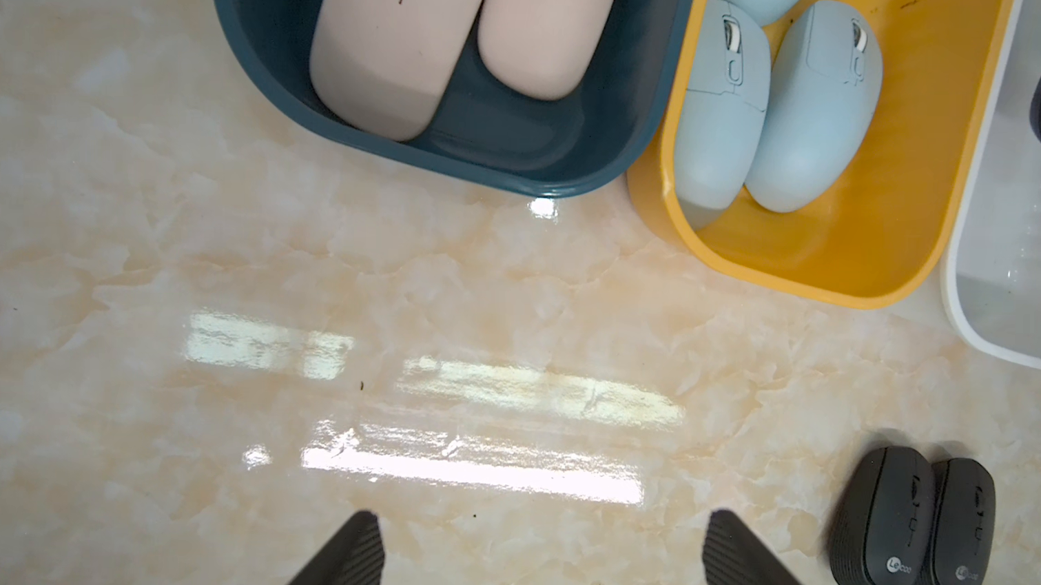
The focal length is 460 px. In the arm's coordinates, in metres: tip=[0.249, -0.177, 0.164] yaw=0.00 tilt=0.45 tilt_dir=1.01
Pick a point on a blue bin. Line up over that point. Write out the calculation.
Blue bin: at (499, 139)
Where the gripper would land: (473, 352)
Offset right in the image ≈ 0.014 m
Offset up in the image ≈ 0.104 m
Image right, in the arm's axes = (cos(yaw), sin(yaw)) = (cos(0.00), sin(0.00)) = (1.000, 0.000)
Image up, in the arm's axes = (-sin(yaw), cos(yaw)) = (0.000, 1.000)
Move = offset right · image right + offset up · image up = 0.014 · (1.000, 0.000) + 0.104 · (0.000, 1.000) = (0.014, 0.104) m
New position = tip + move = (0.249, -0.177) + (0.014, 0.104) = (0.263, -0.073) m
Length of the move = √(0.014² + 0.104²) = 0.105 m
Lined up before the move (within 0.02 m)? 0.105 ≥ 0.02, so no
